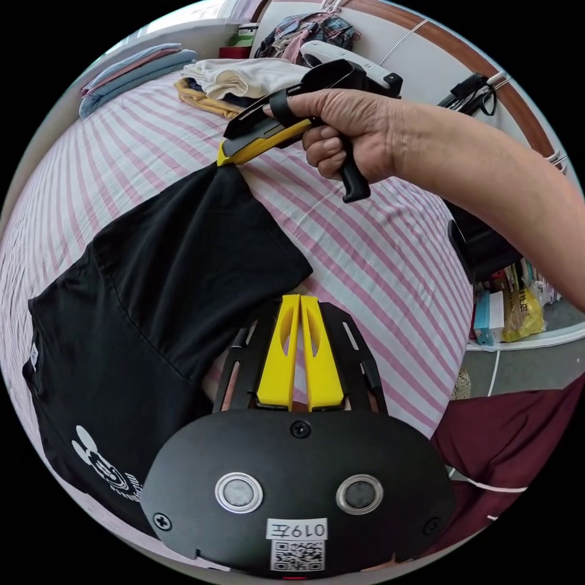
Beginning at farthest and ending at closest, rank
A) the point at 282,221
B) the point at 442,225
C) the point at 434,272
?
the point at 442,225
the point at 434,272
the point at 282,221

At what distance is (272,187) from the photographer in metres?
0.25

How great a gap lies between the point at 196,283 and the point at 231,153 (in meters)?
0.19

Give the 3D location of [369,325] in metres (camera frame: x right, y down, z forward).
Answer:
(0.119, 0.044, 0.258)

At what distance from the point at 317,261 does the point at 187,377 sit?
22.9 centimetres

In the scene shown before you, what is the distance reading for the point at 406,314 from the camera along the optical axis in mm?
283

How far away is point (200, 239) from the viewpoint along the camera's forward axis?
0.20 metres

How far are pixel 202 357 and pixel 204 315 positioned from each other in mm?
48

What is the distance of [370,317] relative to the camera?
0.26 meters

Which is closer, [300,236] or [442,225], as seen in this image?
[300,236]

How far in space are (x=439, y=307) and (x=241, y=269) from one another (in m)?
0.42

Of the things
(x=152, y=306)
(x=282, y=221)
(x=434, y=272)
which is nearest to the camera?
(x=152, y=306)

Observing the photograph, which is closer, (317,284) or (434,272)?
(317,284)

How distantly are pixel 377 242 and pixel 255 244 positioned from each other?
215 millimetres

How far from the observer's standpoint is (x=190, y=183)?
0.20 metres

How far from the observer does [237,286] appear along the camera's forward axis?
202 mm

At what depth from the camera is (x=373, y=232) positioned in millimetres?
285

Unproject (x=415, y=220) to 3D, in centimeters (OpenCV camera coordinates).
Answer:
(29.2, -18.5, 33.2)

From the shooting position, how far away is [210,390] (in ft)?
0.60

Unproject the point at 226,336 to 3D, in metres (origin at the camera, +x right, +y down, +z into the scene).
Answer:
(-0.079, 0.046, 0.187)

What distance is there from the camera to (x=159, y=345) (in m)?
0.17

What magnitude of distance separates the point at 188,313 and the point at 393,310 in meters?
0.31
